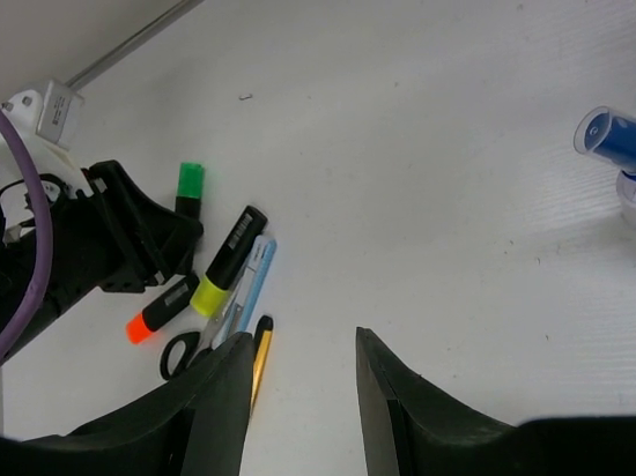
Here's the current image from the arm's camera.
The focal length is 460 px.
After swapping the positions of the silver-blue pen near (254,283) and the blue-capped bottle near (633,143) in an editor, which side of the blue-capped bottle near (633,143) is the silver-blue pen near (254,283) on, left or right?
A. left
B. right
B.
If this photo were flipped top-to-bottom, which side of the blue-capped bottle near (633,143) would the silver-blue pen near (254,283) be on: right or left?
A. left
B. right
A.
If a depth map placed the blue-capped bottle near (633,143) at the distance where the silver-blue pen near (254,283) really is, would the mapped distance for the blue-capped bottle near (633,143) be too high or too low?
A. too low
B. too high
B.
